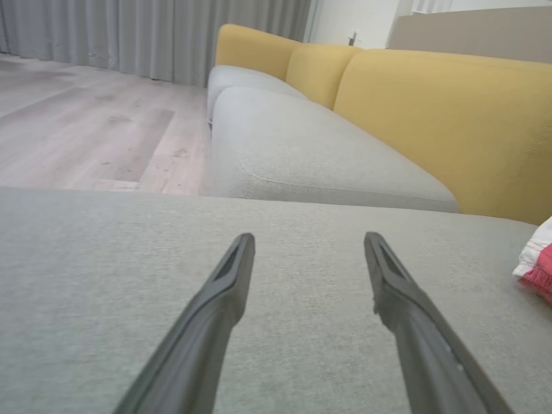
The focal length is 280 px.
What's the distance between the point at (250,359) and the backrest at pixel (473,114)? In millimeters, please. 815 millimeters
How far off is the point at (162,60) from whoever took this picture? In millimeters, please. 3131 millimeters
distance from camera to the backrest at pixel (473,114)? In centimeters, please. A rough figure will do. 68 centimeters
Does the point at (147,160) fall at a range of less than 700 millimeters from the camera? no
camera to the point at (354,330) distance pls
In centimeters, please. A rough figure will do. 18 centimeters
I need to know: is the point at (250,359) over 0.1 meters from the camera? yes
